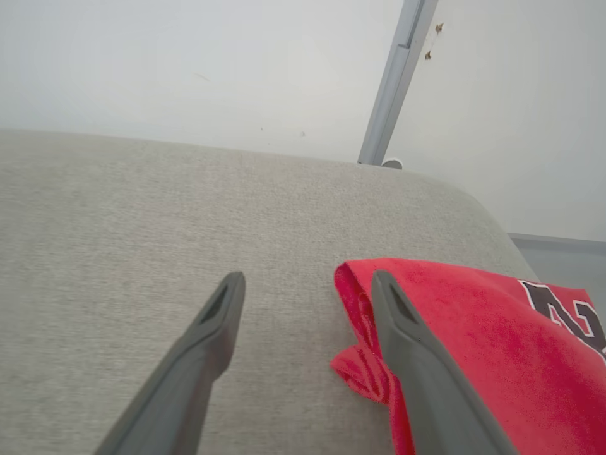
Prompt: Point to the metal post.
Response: (397,81)

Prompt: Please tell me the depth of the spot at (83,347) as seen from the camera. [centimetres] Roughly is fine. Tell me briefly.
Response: Looks like 16 cm.

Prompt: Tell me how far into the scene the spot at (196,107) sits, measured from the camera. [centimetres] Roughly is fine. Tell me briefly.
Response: Roughly 48 cm from the viewpoint.

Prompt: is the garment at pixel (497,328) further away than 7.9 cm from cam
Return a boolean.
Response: true

